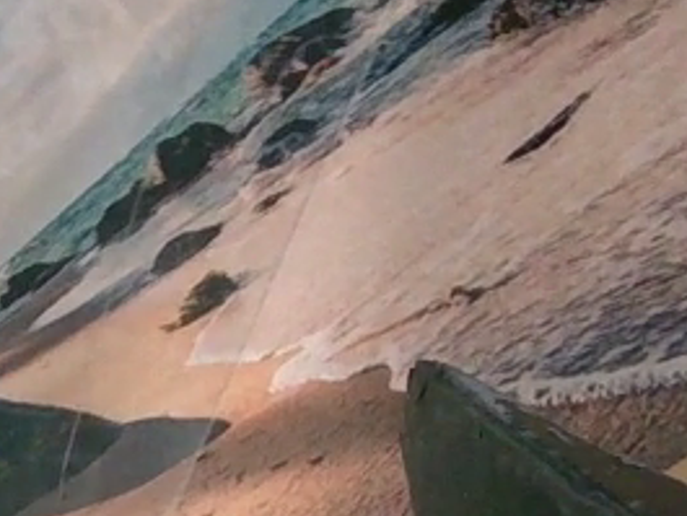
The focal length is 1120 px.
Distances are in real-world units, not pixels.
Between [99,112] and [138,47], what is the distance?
1.5 centimetres

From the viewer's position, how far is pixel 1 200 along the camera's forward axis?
215 mm

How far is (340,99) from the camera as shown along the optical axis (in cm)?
20.7

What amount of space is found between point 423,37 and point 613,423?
7.9cm

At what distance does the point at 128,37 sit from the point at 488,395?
106mm

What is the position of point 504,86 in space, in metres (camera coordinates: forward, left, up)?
(0.205, -0.026, 0.030)

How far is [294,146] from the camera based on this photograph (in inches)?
8.24

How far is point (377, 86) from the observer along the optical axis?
0.206 metres

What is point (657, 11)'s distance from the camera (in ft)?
0.660

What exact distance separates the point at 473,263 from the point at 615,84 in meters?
0.039

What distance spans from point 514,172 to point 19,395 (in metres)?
0.107

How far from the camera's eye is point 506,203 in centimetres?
21.1

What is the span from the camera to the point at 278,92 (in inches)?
8.15

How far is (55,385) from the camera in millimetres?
224

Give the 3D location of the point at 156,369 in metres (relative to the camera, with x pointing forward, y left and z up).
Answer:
(0.222, 0.038, -0.022)

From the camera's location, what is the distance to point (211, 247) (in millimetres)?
215

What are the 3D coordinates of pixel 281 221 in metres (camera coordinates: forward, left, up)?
(0.213, 0.013, 0.007)
